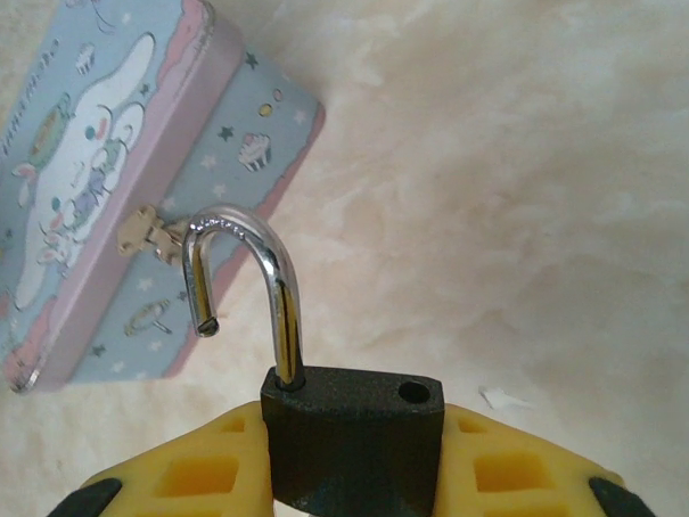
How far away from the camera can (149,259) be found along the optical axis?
0.614 ft

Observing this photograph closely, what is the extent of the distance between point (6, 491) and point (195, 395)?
0.661 feet

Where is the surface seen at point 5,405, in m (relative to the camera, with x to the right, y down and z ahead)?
(-0.257, 0.112, 0.332)

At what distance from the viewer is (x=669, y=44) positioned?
0.482 feet

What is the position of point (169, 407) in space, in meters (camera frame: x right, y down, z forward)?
(-0.095, 0.080, 0.239)

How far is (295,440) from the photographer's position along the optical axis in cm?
7.7

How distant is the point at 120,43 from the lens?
18.3 centimetres

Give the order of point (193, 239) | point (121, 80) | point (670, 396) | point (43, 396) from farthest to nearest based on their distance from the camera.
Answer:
point (43, 396) → point (121, 80) → point (670, 396) → point (193, 239)

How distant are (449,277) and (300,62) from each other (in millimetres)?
141

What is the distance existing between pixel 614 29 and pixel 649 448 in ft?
0.454

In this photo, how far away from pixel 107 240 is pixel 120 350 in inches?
2.44

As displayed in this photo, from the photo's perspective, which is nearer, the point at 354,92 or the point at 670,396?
the point at 670,396

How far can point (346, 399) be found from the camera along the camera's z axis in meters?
0.078

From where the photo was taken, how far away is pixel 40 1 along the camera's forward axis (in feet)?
1.411

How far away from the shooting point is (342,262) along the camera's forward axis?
0.198 meters

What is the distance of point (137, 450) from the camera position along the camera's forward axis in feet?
0.809

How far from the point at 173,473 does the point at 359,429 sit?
30 mm

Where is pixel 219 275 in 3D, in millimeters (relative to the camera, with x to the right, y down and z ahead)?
(-63, 8, 225)

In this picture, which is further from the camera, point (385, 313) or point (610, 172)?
point (385, 313)

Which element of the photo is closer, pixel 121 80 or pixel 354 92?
pixel 121 80

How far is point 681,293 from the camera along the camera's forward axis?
13.4 centimetres

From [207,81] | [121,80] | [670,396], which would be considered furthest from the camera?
[121,80]

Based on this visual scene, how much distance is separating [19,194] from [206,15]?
13.2 cm
